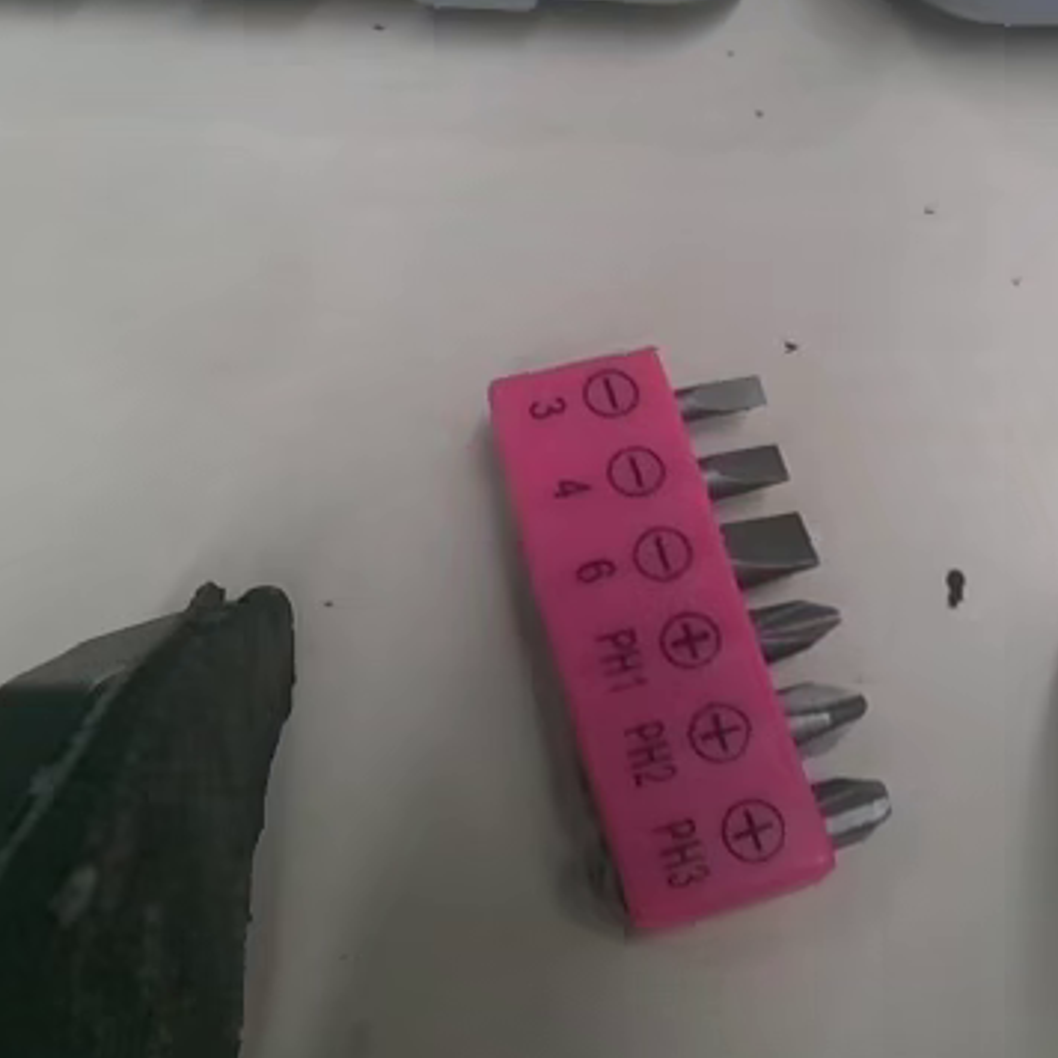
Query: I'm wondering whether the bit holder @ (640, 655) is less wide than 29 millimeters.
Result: Yes.
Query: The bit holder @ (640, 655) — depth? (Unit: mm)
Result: Depth: 89 millimeters.
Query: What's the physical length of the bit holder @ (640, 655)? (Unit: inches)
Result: It's about 2 inches long.
